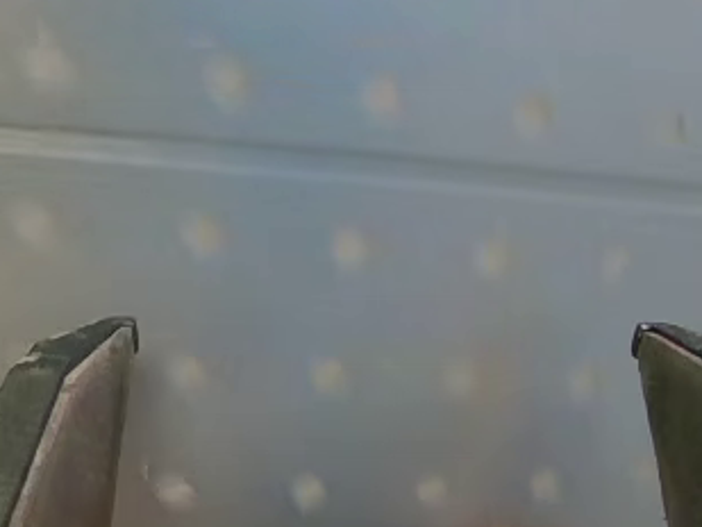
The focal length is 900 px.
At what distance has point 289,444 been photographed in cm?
15.9

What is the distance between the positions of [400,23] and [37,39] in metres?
0.052

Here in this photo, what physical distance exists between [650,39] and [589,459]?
0.082 m

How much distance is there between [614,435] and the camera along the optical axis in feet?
0.584

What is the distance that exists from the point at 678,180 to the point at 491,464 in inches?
2.48

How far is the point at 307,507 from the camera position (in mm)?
166

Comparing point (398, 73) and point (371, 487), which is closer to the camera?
point (398, 73)

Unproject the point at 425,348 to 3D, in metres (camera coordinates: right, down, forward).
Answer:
(0.013, 0.015, 0.159)

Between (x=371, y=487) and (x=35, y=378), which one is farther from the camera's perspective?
(x=371, y=487)

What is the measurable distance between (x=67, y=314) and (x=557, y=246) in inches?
3.28

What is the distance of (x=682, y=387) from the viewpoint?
0.111 meters

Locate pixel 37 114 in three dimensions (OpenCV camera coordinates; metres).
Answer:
(-0.045, -0.021, 0.127)

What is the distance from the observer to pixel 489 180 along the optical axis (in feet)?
0.489

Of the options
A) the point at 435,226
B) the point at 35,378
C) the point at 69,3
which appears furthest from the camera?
the point at 435,226

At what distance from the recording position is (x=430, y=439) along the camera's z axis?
0.167 m

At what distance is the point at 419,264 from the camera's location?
15.2 cm

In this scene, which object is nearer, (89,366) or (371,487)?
(89,366)

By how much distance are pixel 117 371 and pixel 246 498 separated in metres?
0.055

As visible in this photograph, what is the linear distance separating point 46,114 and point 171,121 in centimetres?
1.8

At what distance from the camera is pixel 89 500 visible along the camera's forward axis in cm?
10.2

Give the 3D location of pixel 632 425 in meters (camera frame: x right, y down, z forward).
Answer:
(0.056, 0.032, 0.178)

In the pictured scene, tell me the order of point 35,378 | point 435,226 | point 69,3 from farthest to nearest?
point 435,226, point 69,3, point 35,378

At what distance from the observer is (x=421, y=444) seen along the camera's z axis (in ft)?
0.547
